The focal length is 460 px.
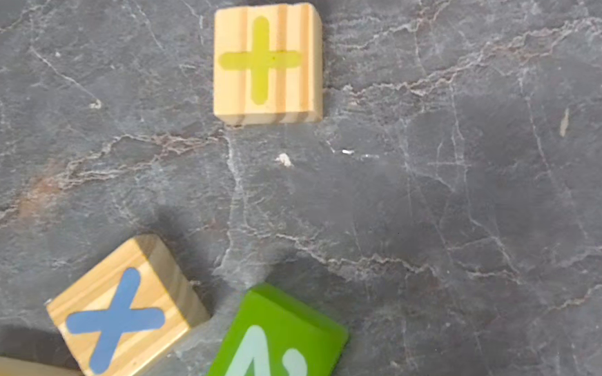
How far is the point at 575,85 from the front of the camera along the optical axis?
128 millimetres

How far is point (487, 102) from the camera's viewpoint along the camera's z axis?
0.134m

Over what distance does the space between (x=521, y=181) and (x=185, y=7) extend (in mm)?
119

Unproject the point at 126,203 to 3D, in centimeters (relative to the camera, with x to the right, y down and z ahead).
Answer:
(-5.2, 0.4, 15.7)

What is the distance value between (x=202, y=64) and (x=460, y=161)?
0.284 feet

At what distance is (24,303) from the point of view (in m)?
0.162

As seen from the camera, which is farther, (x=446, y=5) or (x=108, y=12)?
(x=108, y=12)

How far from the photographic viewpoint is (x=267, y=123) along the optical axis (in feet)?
0.481

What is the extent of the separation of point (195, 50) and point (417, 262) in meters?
0.094

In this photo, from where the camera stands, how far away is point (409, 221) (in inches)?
5.37

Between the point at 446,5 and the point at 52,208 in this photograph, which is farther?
the point at 52,208

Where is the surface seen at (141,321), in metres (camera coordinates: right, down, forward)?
(-0.041, 0.033, 0.137)

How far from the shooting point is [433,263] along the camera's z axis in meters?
0.134

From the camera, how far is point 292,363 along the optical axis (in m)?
0.125

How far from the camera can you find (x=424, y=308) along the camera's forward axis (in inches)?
5.25

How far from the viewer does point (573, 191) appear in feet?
0.414

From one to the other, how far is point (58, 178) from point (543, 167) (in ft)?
0.496

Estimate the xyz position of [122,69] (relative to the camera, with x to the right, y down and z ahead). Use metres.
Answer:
(-0.055, -0.036, 0.161)

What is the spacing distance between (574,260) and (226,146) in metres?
0.110

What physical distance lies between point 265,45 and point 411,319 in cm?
8.5

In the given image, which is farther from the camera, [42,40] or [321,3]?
[42,40]
